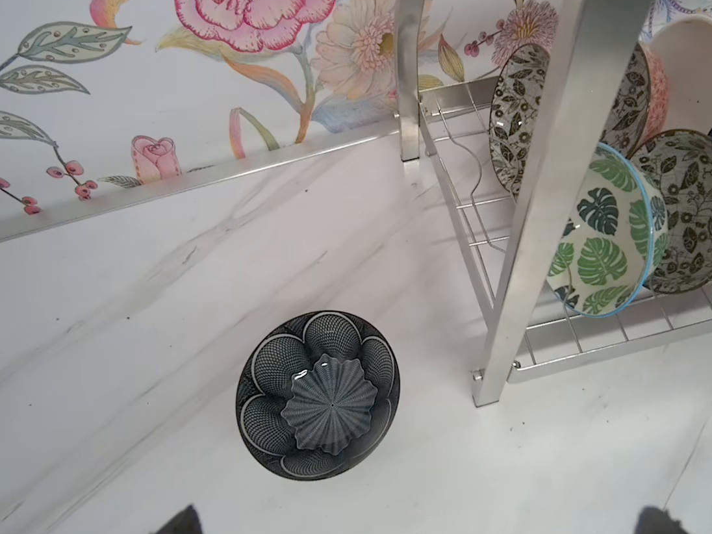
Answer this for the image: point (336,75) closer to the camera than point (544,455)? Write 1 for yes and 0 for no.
0
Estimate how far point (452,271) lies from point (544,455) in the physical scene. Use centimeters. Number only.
16.9
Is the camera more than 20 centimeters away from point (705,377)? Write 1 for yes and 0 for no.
1
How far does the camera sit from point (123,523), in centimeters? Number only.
34.0
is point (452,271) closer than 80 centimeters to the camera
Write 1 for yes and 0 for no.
1
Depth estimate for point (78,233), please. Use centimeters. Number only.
49.2
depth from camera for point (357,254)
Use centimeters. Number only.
43.0
